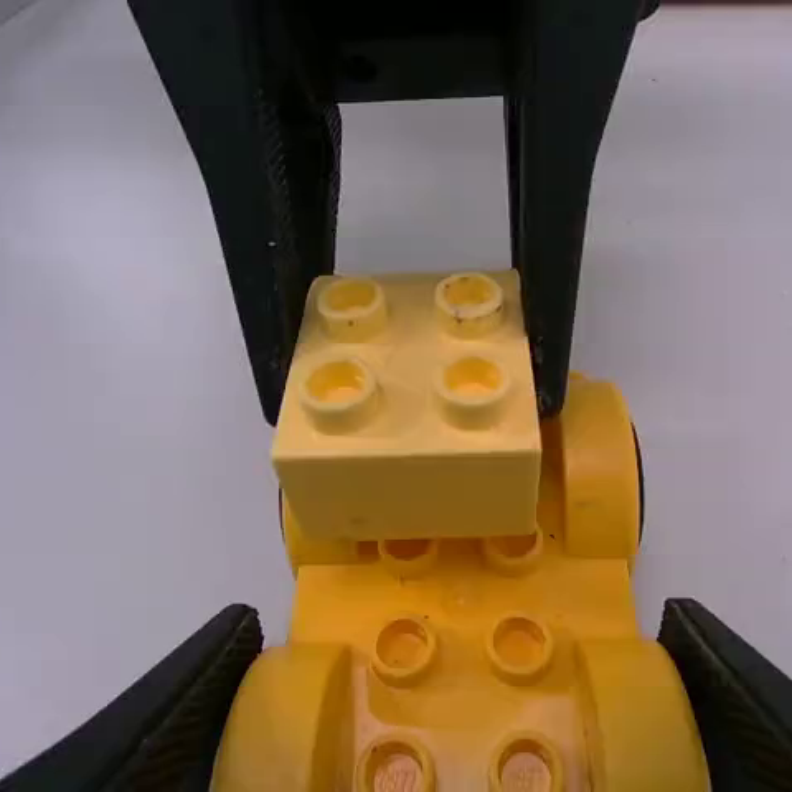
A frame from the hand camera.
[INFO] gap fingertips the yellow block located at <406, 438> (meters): 0.036
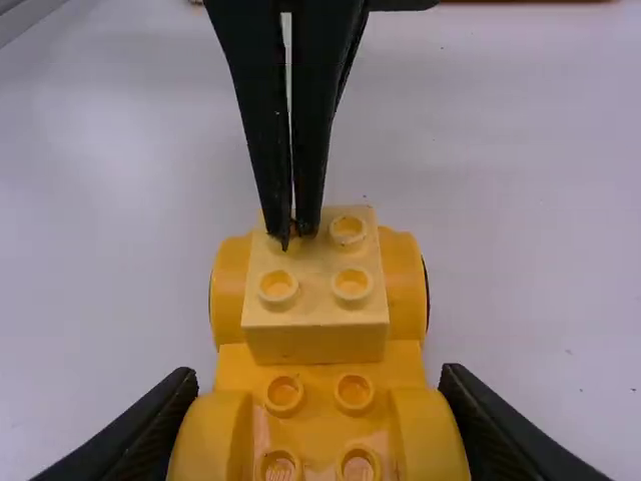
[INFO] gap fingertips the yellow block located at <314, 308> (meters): 0.024
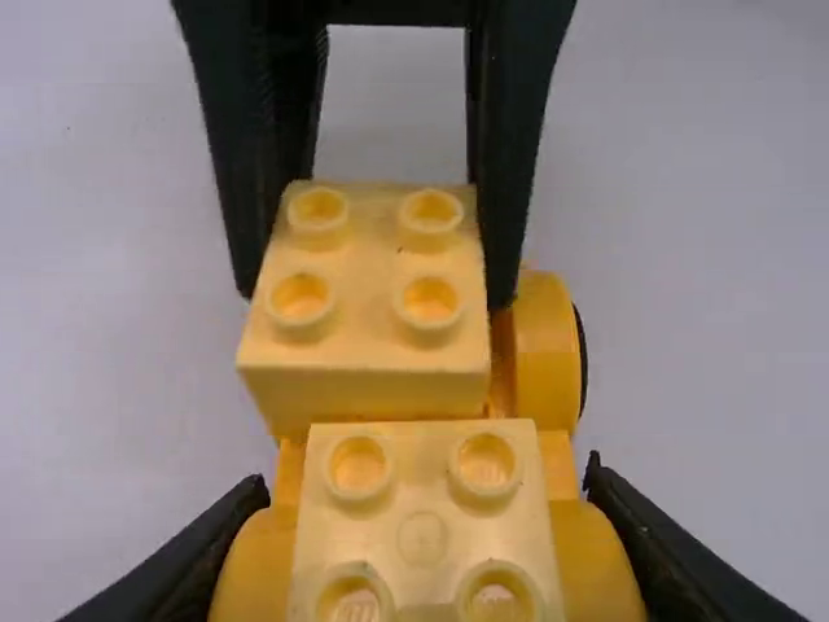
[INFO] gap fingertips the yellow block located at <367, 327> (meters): 0.043
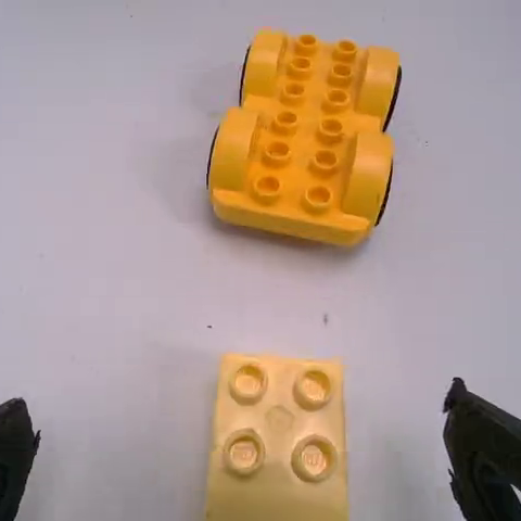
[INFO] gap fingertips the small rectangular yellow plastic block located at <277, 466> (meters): 0.014
